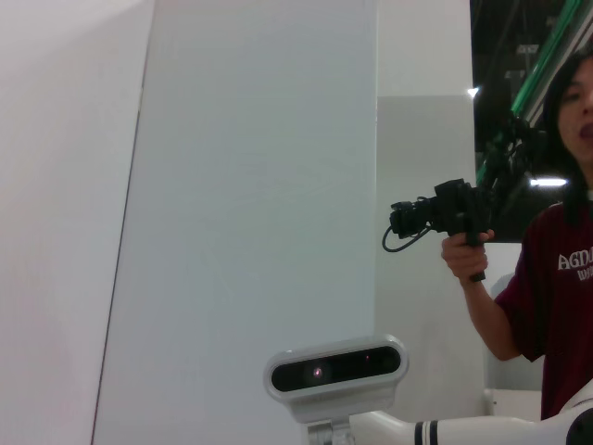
From where this photo was taken, how far away is the point at (273, 264)? 884 mm
distance from camera to the point at (257, 365)? 834 mm
Who's farther from the camera here, the point at (399, 300) or the point at (322, 285)? The point at (399, 300)
distance camera the point at (580, 189) 1083 mm
Which one is closer up, the point at (155, 132) or the point at (378, 373)? The point at (378, 373)
